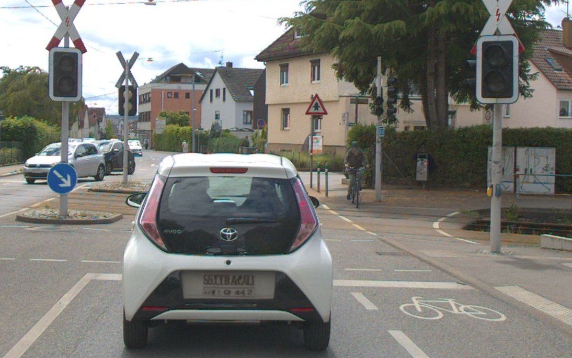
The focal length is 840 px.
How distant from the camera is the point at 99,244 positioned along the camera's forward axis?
42.9 feet

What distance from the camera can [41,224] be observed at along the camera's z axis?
16055 mm

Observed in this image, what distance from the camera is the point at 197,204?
20.5 feet

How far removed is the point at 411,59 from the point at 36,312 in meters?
23.0

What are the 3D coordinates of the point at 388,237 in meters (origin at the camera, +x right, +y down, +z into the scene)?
(1.91, 1.03, 15.96)

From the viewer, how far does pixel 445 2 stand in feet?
79.6

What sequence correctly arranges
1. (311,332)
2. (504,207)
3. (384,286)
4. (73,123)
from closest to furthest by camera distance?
(311,332)
(384,286)
(504,207)
(73,123)

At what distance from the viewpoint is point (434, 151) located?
2785cm

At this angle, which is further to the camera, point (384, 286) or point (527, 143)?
point (527, 143)

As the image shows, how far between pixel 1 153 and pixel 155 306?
1608 inches

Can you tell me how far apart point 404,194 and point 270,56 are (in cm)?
3090

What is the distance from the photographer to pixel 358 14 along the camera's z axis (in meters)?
25.9

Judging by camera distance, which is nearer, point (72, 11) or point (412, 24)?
point (72, 11)

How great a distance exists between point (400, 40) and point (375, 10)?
328 centimetres

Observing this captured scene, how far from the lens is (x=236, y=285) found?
611 cm

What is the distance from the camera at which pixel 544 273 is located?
36.9ft

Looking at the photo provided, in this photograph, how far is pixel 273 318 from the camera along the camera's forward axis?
6069 mm

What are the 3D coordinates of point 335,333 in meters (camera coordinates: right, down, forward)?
(0.37, 1.08, 6.33)

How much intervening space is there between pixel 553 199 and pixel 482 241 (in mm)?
9352

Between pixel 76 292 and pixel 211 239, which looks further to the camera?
pixel 76 292

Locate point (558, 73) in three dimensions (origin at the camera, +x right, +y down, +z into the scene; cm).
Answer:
(1877, -696, 5949)

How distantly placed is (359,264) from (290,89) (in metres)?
43.5

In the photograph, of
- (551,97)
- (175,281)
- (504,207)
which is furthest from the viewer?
(551,97)
